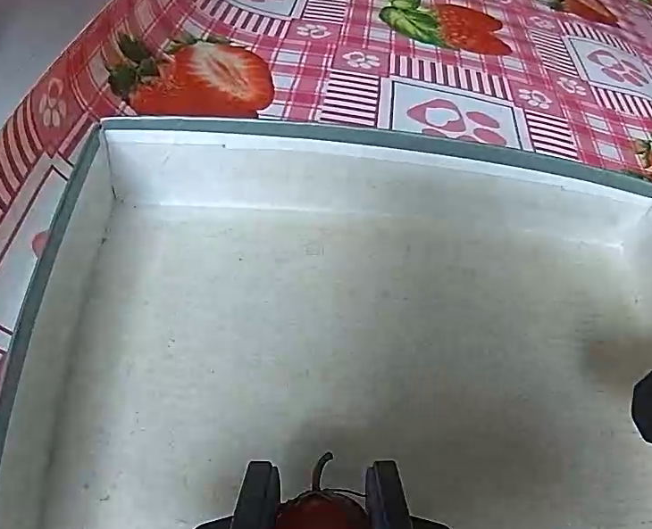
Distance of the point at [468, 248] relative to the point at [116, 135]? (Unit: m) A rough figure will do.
0.13 metres.
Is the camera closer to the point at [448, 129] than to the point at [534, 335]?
No.
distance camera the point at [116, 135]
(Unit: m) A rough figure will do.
0.17 metres.
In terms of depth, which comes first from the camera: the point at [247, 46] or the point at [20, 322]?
The point at [20, 322].
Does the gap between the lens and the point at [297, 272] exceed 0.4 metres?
No.
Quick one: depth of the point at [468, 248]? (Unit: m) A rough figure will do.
0.20 metres.
